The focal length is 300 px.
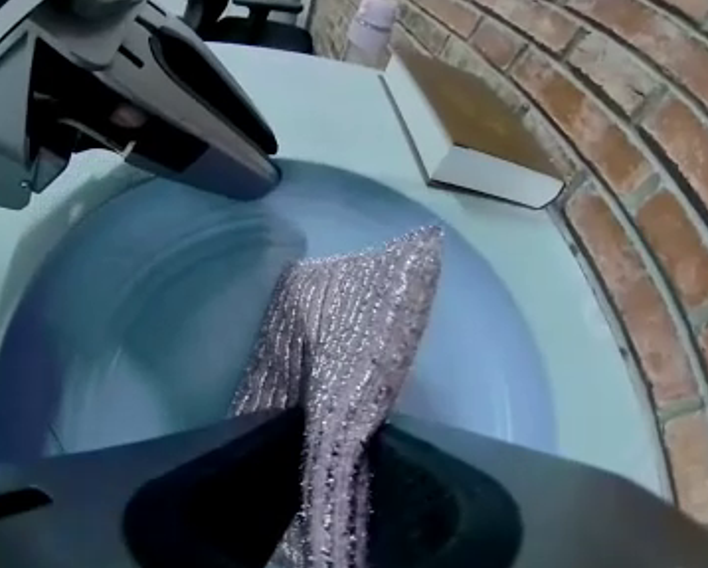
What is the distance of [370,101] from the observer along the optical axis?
0.989 feet

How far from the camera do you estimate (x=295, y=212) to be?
169mm

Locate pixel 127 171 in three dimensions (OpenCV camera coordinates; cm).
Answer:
(-14.9, -7.3, 15.8)

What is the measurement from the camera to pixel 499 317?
16.3 centimetres

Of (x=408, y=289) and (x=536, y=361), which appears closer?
(x=408, y=289)

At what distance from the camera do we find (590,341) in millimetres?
229

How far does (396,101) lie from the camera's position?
310 mm

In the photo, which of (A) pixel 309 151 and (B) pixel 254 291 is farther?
(A) pixel 309 151

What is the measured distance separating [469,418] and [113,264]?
7.49 inches

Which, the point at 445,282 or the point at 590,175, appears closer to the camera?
the point at 445,282

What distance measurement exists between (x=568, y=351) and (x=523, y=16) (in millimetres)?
419

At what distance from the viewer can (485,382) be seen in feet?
0.512

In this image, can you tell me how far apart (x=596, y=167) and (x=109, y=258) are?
1.322 ft

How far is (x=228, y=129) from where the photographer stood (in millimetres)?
115

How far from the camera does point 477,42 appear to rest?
37.2 centimetres

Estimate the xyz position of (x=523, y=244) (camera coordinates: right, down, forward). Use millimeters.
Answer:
(157, -35, 259)

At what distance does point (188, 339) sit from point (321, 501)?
90 mm
